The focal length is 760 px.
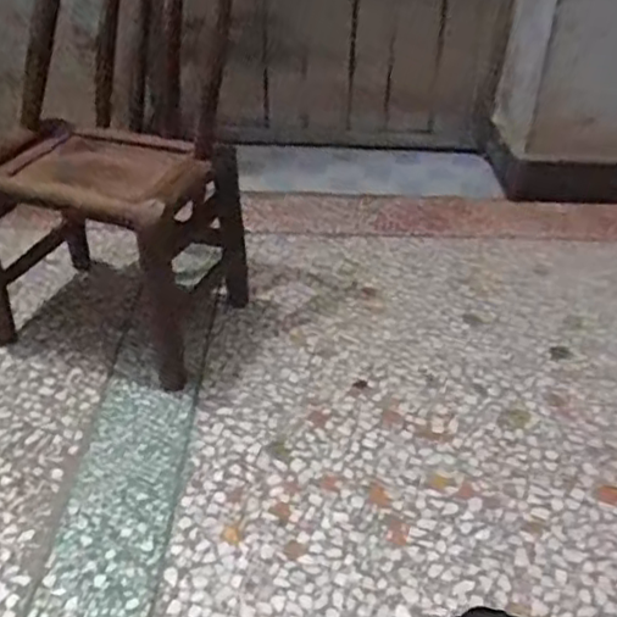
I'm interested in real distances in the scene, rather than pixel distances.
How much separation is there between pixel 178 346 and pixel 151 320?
3.06 inches

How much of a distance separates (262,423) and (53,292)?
1.696ft

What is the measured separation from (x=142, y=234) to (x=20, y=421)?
13.33 inches

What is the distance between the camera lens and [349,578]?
0.950 metres

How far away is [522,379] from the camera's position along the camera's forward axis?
1257 mm

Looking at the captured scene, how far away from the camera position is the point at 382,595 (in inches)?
36.67

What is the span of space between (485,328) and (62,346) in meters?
0.731

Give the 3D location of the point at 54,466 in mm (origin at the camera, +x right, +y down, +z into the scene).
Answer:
(-358, 222, 1073)

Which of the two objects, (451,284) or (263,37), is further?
(263,37)

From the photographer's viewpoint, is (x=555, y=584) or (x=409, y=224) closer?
(x=555, y=584)

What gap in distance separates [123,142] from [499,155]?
1004 mm

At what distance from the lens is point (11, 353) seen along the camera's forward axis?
125.3 cm

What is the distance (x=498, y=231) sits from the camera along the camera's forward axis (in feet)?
5.249

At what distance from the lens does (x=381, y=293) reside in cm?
142.1

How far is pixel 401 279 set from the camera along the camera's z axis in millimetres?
1451

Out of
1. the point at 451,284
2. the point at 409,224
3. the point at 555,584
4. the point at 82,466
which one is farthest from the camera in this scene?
the point at 409,224

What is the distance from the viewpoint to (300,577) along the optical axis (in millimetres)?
950

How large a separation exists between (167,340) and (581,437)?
0.667m

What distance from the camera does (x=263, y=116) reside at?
1.924m

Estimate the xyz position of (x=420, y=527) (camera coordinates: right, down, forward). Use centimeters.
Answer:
(14.8, 29.0, 101.0)

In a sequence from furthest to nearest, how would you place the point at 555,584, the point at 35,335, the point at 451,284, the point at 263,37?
1. the point at 263,37
2. the point at 451,284
3. the point at 35,335
4. the point at 555,584

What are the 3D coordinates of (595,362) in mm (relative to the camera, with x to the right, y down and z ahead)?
(492, 93, 1305)

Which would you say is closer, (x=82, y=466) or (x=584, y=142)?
(x=82, y=466)
